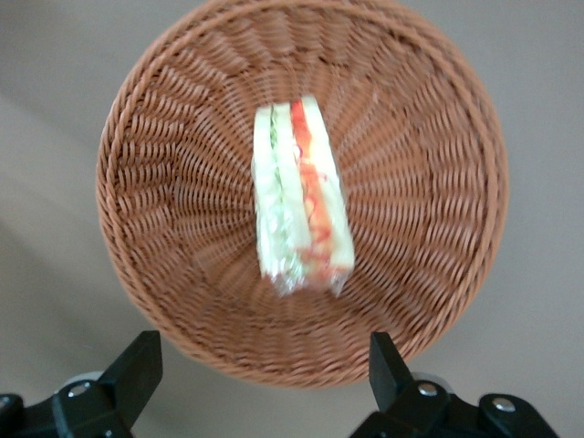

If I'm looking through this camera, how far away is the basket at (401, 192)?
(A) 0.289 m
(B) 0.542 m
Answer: (A)
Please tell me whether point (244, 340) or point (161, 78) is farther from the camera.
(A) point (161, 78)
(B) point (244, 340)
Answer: (B)
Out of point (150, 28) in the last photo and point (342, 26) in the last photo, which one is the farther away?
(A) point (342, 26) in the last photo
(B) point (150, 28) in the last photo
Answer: (B)
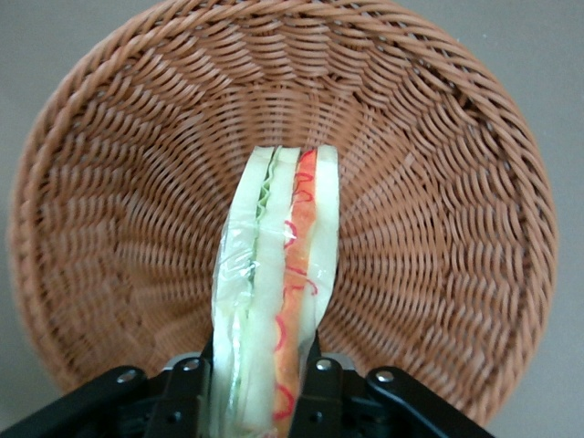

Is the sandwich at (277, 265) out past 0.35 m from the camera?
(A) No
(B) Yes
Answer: (A)
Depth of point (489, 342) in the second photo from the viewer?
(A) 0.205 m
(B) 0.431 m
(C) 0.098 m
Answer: (A)
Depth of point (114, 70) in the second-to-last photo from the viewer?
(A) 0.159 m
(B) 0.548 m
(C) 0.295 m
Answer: (C)
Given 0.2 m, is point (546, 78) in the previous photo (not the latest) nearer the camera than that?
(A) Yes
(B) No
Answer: (B)
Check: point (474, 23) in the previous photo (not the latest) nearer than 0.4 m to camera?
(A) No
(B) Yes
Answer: (B)
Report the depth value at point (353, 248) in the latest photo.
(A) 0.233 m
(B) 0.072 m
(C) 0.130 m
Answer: (A)
